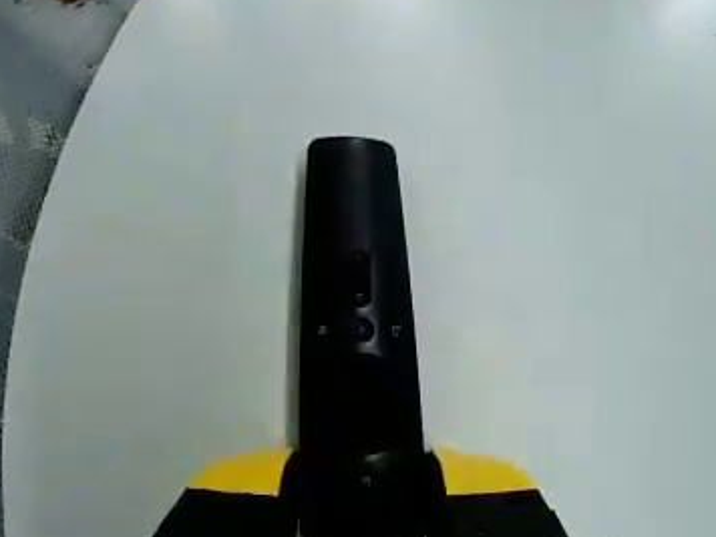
Query: Which is farther from the spot the photo was taken from, the spot at pixel (x=407, y=59) or the spot at pixel (x=95, y=535)?
Result: the spot at pixel (x=407, y=59)
Query: Measured from the camera, is the spot at pixel (x=568, y=186) farther than the spot at pixel (x=67, y=431)?
Result: yep
Query: The spot at pixel (x=71, y=155) closer than the spot at pixel (x=23, y=427)?
Result: nope
Query: Checking: how far is the spot at pixel (x=27, y=437) from my camera right now?
Result: ~12.5 centimetres
Query: How far does the spot at pixel (x=23, y=427) sit from the spot at pixel (x=67, y=431)?
Result: ~2.8 centimetres
Query: What is the true 3D distance from the spot at pixel (x=71, y=155) to the spot at pixel (x=407, y=59)?
Result: ~20.1 centimetres
